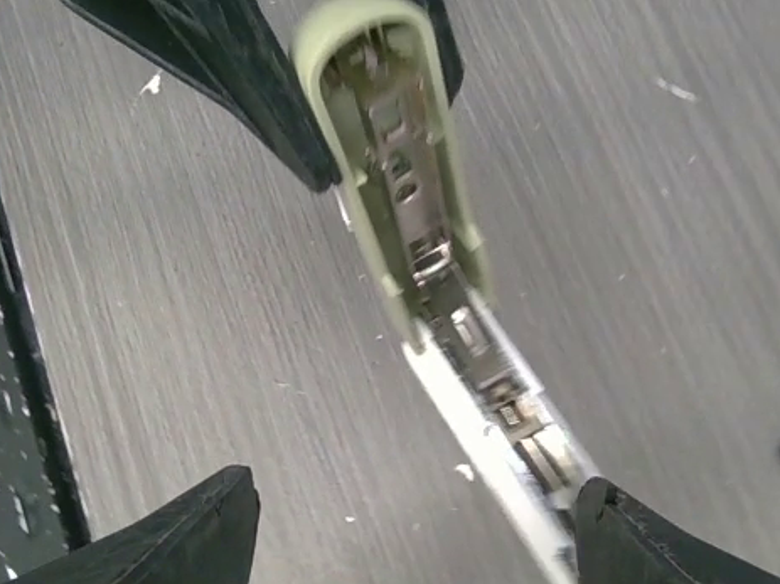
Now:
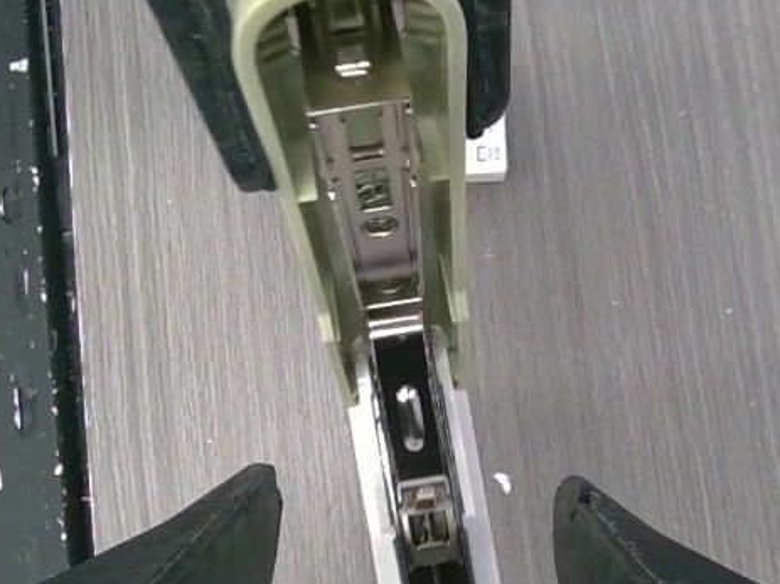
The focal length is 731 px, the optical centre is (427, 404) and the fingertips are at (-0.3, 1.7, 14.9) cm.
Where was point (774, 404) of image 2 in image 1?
[682, 346]
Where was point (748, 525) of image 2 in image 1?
[690, 457]
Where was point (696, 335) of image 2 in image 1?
[599, 305]
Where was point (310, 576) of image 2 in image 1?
out of view
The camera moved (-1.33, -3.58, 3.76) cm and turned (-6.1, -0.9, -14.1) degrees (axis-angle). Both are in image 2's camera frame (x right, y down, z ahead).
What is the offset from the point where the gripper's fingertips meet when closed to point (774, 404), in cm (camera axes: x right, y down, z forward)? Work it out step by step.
Same point in image 1: (682, 346)
Lens distortion: small
Without the rotation = (682, 346) rotated by (6.1, 0.9, 14.1) degrees = (714, 334)
Disparity in y = 334 - 404 = -70 px
Pixels from centre = 334 - 404 = -70 px
Depth = (focal length × move down - pixels from centre × move ahead) / disparity = (731 × (-3.58) - (-70) × 3.76) / (-70) = (-2616.98 - (-263.2)) / (-70) = -2353.78 / (-70) = 33.6 cm
Right of the camera = (x - centre x) × depth / focal length = (774 - 427) × 33.6 / 731 = 15.9 cm
Down from the camera = (y - centre y) × depth / focal length = (404 - 404) × 33.6 / 731 = 0.0 cm
From the fingertips = (right, down, depth) - fingertips = (15.9, 0.0, 33.6) - (-0.3, 1.7, 14.9) = (16.2, -1.7, 18.7) cm
Between the fingers? no
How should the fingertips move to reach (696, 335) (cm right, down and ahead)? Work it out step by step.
Same point in image 1: (599, 305)
Lens distortion: small
Without the rotation = (599, 305) rotated by (6.1, 0.9, 14.1) degrees = (643, 272)
Disparity in y = 272 - 335 = -63 px
Pixels from centre = 272 - 404 = -132 px
Depth = (focal length × move down - pixels from centre × move ahead) / disparity = (731 × (-3.58) - (-132) × 3.76) / (-63) = (-2616.98 - (-496.32)) / (-63) = -2120.66 / (-63) = 33.7 cm
Right of the camera = (x - centre x) × depth / focal length = (696 - 427) × 33.7 / 731 = 12.4 cm
Down from the camera = (y - centre y) × depth / focal length = (335 - 404) × 33.7 / 731 = -3.2 cm
From the fingertips = (right, down, depth) - fingertips = (12.4, -3.2, 33.7) - (-0.3, 1.7, 14.9) = (12.7, -4.9, 18.8) cm
Between the fingers? no
